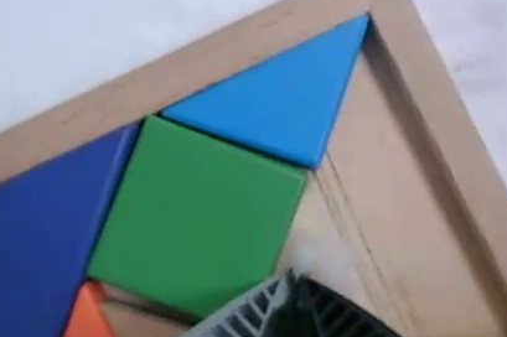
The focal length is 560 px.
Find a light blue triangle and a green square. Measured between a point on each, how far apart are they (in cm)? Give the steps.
Light blue triangle: at (278, 98), depth ≈ 11.4 cm
Green square: at (197, 214), depth ≈ 11.3 cm
Offset across the image ≈ 2.9 cm
Depth offset = 11.4 - 11.3 = 0.1 cm
Straight-line distance = √(offset across the image² + depth offset²) = √(2.9² + 0.1²) = 2.9 cm
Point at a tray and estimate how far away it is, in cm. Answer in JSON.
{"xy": [459, 148], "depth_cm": 11.9}
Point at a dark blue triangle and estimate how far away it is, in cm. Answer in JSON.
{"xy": [6, 254], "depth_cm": 11.1}
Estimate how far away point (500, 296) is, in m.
0.12
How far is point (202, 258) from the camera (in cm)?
11.3
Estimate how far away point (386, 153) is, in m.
0.12
